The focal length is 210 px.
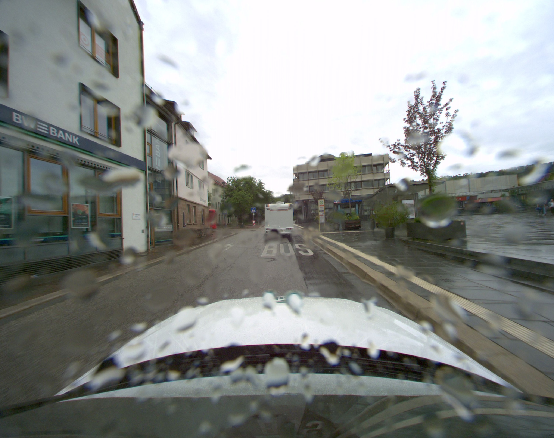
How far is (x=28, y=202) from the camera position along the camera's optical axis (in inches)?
237

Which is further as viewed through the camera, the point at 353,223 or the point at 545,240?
the point at 353,223

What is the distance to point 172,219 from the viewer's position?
1398 centimetres

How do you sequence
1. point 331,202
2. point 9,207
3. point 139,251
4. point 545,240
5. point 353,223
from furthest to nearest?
point 331,202, point 353,223, point 139,251, point 545,240, point 9,207

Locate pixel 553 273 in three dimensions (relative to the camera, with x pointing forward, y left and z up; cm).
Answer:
(400, -526, -105)

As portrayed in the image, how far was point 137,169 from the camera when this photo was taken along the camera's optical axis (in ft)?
33.2

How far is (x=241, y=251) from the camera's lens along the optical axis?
9.91m

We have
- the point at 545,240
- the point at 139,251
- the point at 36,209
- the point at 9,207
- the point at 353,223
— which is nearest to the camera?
the point at 9,207

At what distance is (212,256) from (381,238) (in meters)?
8.25

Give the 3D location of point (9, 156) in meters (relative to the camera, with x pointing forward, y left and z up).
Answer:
(5.97, 7.80, 1.75)

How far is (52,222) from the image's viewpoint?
6.95 meters

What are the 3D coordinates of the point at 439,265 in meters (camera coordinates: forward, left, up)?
(5.42, -4.14, -1.22)

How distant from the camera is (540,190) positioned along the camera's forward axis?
35501 mm

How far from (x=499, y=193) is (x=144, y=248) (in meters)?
112

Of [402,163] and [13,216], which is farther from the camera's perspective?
[402,163]

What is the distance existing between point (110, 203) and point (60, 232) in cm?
242

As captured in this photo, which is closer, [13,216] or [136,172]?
[13,216]

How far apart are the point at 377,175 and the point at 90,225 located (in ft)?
165

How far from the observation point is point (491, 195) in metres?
78.5

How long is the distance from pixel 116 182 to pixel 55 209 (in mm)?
2474

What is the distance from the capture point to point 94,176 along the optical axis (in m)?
8.29

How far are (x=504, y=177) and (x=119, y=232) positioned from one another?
4509 inches

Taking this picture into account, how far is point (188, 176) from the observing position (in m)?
17.6
